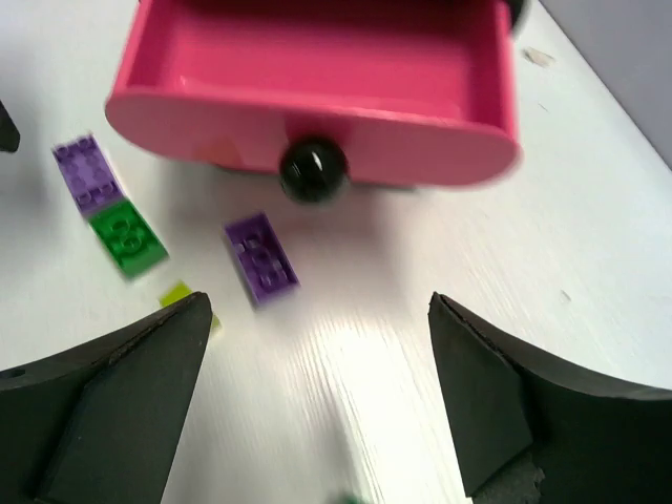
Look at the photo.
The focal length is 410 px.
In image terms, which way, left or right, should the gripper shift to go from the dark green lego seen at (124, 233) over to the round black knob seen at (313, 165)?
right
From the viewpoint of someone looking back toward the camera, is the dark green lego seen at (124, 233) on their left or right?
right
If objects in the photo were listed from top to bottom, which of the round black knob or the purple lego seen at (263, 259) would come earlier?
the round black knob
